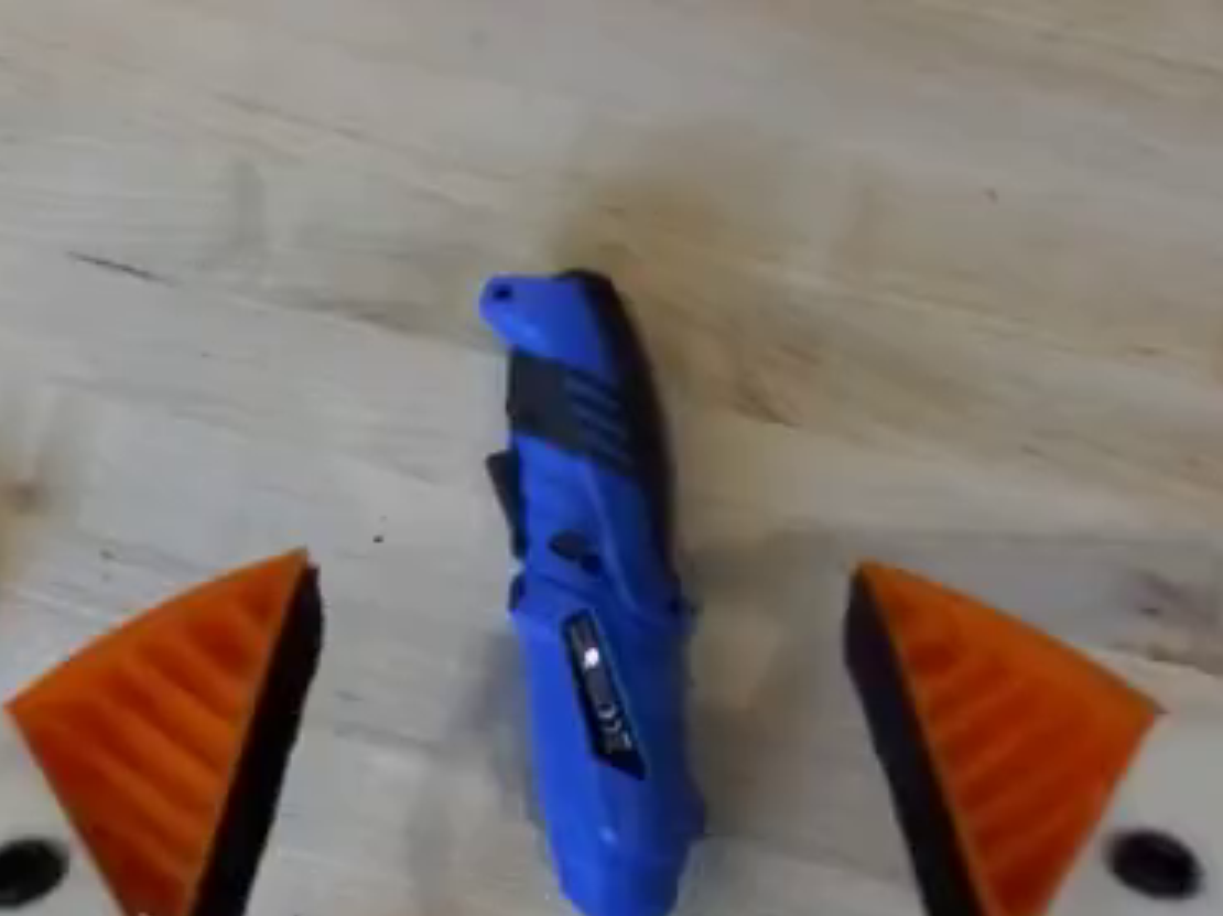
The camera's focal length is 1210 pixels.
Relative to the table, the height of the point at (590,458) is 3.7 cm.
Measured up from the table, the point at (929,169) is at 0.0 cm.
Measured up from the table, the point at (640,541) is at 3.6 cm.
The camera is 40.1 cm above the table.
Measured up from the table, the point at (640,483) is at 3.3 cm.
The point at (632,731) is 4.3 cm above the table.
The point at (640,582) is 3.8 cm above the table.
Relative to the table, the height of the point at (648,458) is 3.0 cm.
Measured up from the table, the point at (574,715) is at 4.2 cm.
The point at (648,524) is 3.3 cm above the table.
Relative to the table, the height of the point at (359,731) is 0.0 cm.
